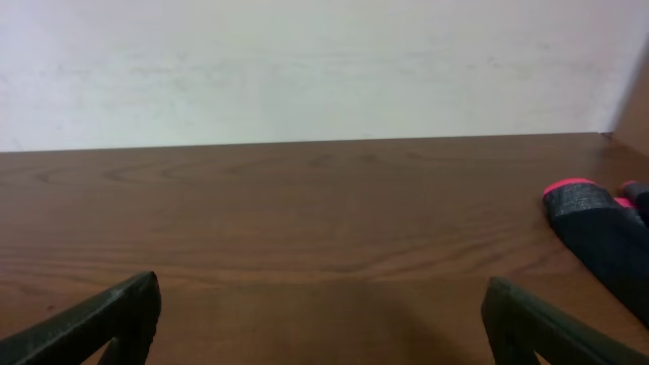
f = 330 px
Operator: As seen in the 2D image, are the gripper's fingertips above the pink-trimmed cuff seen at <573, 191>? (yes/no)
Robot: no
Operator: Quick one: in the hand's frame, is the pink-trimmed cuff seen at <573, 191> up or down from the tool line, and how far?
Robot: 92 millimeters down
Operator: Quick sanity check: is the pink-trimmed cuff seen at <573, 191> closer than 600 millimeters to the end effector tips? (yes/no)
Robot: yes
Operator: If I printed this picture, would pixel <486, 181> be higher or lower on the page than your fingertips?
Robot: higher
